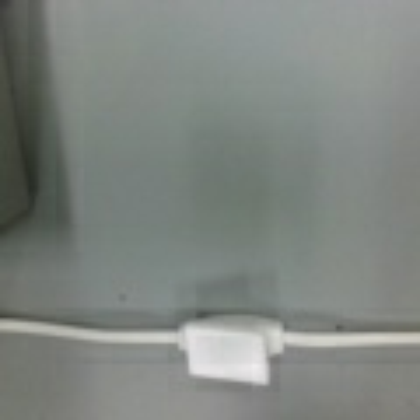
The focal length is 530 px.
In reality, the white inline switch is 34 mm wide.
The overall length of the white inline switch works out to 51 mm.
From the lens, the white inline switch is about 280 mm away.
